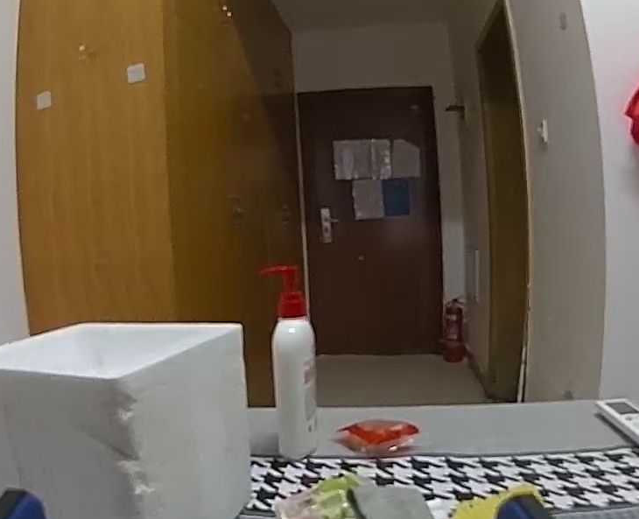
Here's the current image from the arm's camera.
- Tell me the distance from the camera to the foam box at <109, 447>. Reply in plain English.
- The camera is separated from the foam box at <109, 447> by 28.4 cm.
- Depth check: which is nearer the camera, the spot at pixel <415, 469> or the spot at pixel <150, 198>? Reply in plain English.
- Comparing the spot at pixel <415, 469> with the spot at pixel <150, 198>, the nearer to the camera is the spot at pixel <415, 469>.
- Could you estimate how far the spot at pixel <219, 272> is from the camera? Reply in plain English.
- The depth at the spot at pixel <219, 272> is 205.0 cm.
